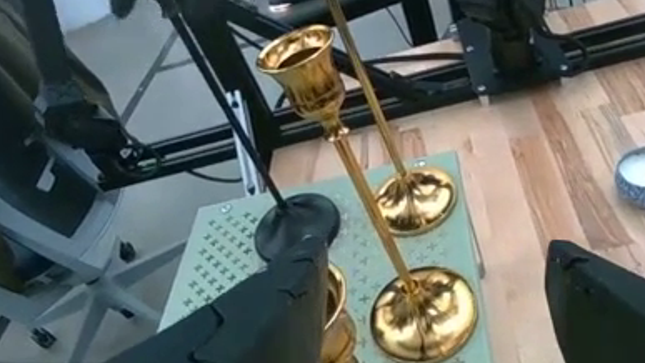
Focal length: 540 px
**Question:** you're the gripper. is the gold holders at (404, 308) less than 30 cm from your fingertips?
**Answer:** Yes.

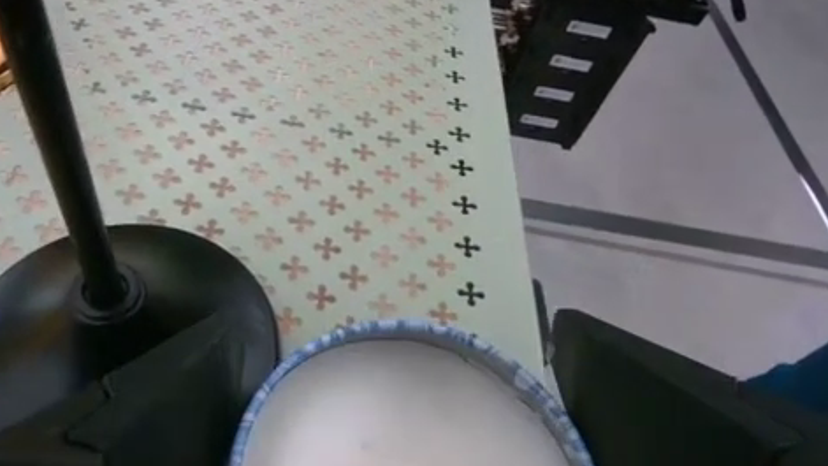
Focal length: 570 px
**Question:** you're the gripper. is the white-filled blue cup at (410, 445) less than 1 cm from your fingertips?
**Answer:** No.

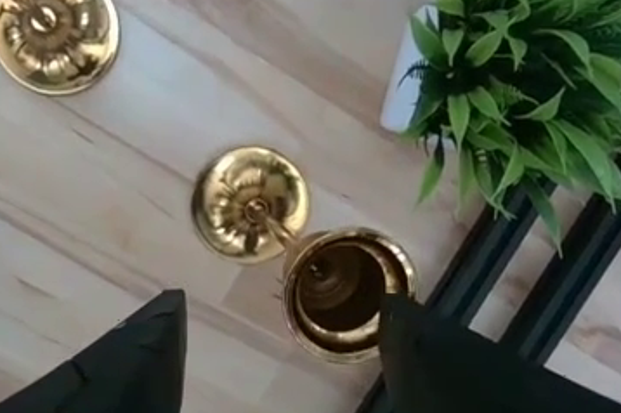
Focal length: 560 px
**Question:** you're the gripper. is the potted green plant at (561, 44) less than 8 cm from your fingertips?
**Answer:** No.

